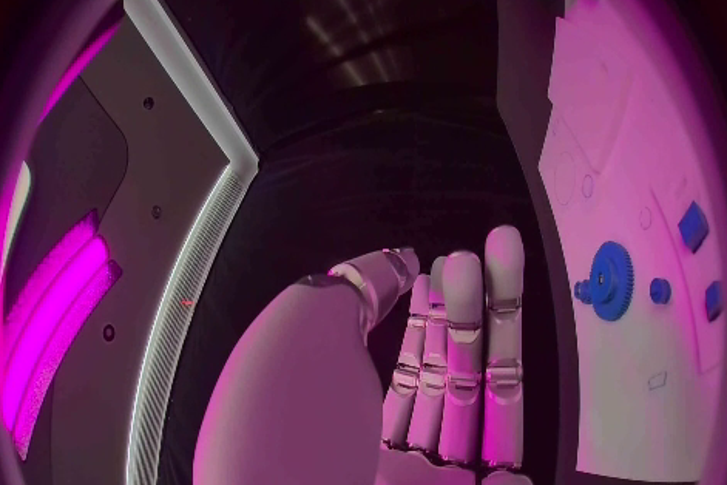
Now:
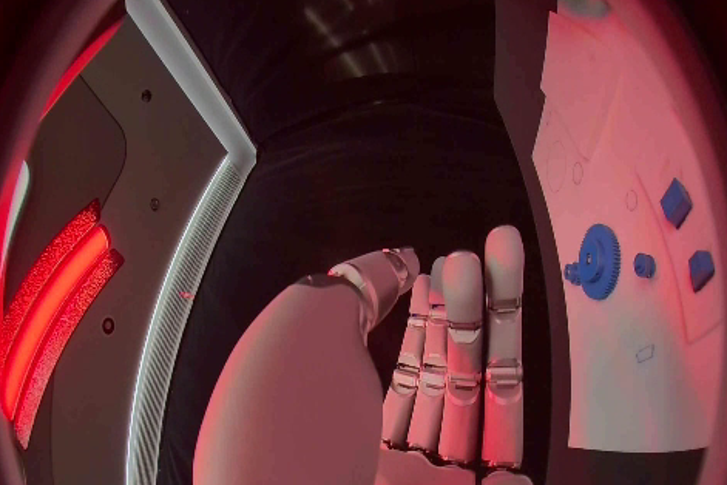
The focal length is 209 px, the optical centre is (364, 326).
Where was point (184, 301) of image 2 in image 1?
[185, 309]
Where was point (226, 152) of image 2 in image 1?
[228, 160]
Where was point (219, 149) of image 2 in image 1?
[221, 157]
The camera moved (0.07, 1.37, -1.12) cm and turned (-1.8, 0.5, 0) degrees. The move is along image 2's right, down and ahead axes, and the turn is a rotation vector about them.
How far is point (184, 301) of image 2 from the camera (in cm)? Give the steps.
Match in image 1: (185, 309)
Lens distortion: too large to triangulate
Depth by eye ≈ 135.1 cm
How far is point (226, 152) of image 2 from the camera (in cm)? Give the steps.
Match in image 1: (228, 160)
Lens distortion: too large to triangulate
Depth by eye ≈ 151.9 cm
